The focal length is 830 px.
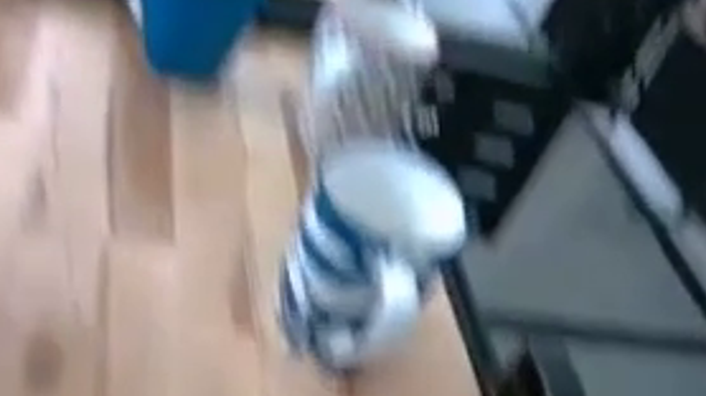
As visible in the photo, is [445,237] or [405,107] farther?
[405,107]

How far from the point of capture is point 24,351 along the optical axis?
39.9cm

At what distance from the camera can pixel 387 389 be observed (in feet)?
1.522

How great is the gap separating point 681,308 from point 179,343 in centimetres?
197.7

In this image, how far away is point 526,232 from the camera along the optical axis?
2184 millimetres

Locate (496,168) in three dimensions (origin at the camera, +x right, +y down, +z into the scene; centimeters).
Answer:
(15.0, -2.8, 87.3)

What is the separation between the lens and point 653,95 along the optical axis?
9.092 feet

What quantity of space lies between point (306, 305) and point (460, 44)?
463 mm

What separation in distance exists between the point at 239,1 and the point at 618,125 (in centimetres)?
249.3

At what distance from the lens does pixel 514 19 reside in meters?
3.268

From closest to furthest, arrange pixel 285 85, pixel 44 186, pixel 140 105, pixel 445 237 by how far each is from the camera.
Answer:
pixel 445 237 < pixel 44 186 < pixel 140 105 < pixel 285 85

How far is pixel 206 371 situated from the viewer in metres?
0.429

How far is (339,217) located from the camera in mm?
400

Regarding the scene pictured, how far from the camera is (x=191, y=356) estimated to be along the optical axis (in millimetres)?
434

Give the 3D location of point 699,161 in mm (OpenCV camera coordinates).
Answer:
(1054, -107, 2531)

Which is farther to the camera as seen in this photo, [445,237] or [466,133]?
[466,133]

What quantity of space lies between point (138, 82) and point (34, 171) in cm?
13.9

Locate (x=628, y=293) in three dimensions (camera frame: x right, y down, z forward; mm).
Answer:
(715, 249, 2119)

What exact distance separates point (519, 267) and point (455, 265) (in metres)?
1.499

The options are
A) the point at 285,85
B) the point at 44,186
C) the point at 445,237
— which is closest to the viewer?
the point at 445,237

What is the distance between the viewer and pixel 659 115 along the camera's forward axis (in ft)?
8.995

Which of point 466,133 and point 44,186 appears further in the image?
point 466,133

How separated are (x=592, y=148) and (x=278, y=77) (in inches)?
86.71
